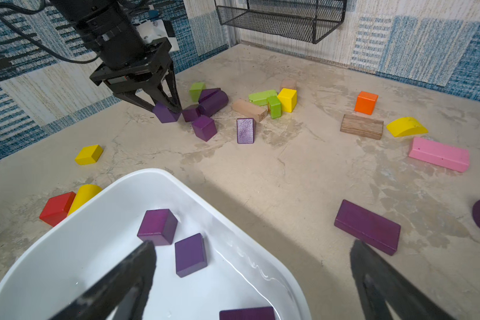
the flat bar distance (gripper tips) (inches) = 6.7
